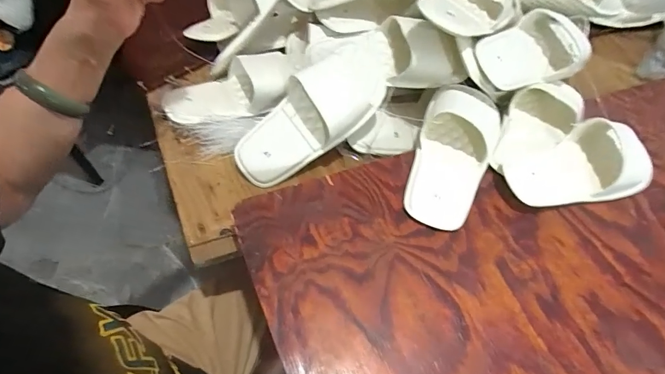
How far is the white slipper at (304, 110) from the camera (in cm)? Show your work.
Edges: (236, 165), (389, 53)
Real size parallel to the image plane: about 25.4 cm
Apparent size = sqrt((389 - 236)^2 + (165 - 53)^2) = 190 px
Focal length: about 360 px
Distance = focal length * real size / apparent size = 360 * 25.4 / 190 = 48.1 cm
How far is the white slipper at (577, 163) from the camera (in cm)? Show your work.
Edges: (521, 202), (639, 138)
Real size parallel to the image plane: about 17.6 cm
Apparent size = sqrt((639 - 521)^2 + (202 - 138)^2) = 134 px
Distance = focal length * real size / apparent size = 360 * 17.6 / 134 = 47.3 cm
